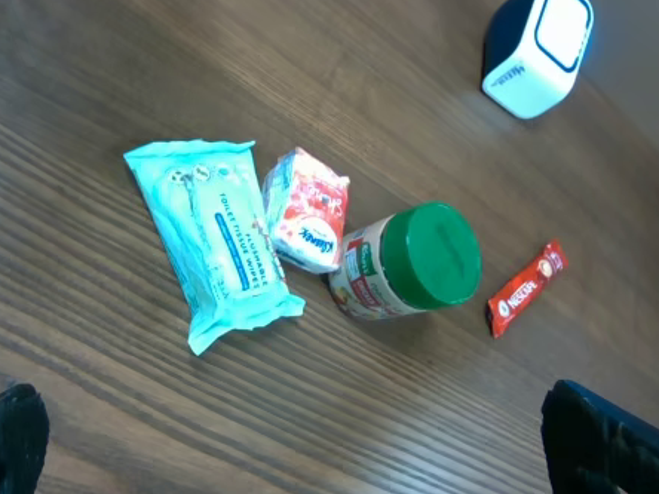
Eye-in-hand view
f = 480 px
Seen from the camera, the spot at (465, 186) lies at a depth of 48 centimetres.
The camera sees the spot at (606, 184) at a depth of 65 centimetres.
Along the camera's viewing axis, the spot at (208, 478) is 27 centimetres out.
The distance separating the spot at (208, 478) and the spot at (606, 184) is roughly 61 centimetres.
Along the camera's viewing axis, the spot at (490, 307) is 44 centimetres out.
The spot at (404, 327) has a depth from the camera of 38 centimetres.
